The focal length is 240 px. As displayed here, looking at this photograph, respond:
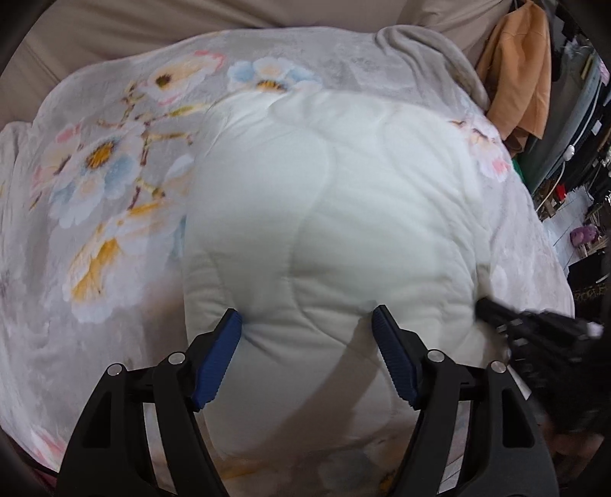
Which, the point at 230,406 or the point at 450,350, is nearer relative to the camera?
the point at 230,406

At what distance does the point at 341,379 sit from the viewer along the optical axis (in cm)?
10.8

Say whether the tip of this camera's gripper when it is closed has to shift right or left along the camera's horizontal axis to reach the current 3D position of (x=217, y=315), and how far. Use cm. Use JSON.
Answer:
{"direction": "left", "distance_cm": 4.8}

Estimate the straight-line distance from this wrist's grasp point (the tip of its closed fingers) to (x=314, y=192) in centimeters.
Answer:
6.7

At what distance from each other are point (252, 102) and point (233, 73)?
264 millimetres

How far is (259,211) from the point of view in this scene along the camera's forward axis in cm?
13.1

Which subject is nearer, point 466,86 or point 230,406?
point 230,406

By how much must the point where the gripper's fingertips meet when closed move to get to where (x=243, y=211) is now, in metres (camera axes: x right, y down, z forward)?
(-0.036, -0.056, 0.002)

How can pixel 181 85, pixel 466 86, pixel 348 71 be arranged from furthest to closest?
pixel 466 86, pixel 348 71, pixel 181 85

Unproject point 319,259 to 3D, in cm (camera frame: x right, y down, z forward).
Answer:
(0.8, 0.5, 12.2)

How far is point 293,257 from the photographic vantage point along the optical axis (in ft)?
0.402

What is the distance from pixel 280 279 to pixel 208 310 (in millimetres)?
47

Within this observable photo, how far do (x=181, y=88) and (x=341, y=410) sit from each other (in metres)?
0.504

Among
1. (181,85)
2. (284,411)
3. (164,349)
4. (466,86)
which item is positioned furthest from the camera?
(466,86)

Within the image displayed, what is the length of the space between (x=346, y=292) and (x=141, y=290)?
0.686 ft

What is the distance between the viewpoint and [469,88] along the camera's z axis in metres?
0.439

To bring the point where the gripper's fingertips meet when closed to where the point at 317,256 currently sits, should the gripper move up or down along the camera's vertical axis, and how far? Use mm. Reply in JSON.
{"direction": "up", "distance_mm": 31}

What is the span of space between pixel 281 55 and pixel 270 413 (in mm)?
549

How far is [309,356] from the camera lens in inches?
4.39

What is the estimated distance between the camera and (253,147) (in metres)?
0.149

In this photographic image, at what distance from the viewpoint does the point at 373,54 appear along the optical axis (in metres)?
0.398

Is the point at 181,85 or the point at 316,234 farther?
the point at 181,85

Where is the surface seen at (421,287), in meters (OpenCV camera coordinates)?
(0.069, 0.023, 0.127)

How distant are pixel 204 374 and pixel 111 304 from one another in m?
0.215

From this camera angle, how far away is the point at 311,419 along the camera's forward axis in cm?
10.2

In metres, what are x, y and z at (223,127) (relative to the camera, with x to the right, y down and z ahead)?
(-0.067, -0.100, 0.168)

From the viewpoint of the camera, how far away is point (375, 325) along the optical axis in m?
0.110
